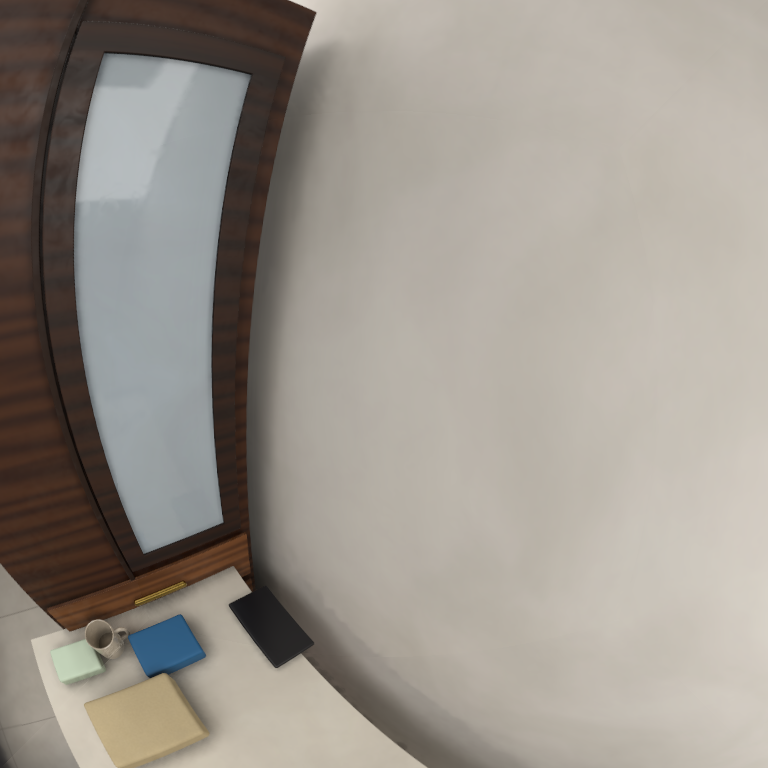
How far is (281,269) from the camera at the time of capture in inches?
25.93

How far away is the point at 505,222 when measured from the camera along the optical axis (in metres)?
0.35

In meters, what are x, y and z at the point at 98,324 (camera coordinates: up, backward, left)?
(0.091, -0.403, 0.439)

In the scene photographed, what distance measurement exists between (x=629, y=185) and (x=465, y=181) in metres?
0.19

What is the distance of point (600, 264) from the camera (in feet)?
0.94

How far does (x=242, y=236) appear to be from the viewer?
51.7 centimetres

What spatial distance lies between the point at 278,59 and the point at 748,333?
2.364 feet

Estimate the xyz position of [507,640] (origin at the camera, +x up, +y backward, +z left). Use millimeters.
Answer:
(-433, -449, -208)

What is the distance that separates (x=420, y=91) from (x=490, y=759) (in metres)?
1.51

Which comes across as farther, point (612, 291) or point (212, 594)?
point (212, 594)

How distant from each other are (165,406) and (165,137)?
462 millimetres

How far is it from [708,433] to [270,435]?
33.55 inches

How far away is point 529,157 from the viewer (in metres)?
0.30

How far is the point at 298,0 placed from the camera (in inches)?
18.20

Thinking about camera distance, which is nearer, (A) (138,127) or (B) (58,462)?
(A) (138,127)

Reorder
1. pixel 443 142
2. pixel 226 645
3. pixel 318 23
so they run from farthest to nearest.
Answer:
pixel 226 645 > pixel 318 23 > pixel 443 142

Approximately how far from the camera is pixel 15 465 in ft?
1.16

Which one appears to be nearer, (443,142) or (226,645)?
(443,142)

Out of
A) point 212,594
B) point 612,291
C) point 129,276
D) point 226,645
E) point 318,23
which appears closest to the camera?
point 612,291

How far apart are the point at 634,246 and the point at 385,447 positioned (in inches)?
17.62

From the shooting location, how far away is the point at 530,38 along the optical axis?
0.24m

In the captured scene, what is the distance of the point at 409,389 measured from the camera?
0.49 meters

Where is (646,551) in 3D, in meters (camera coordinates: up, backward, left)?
(-0.195, -0.291, -0.306)
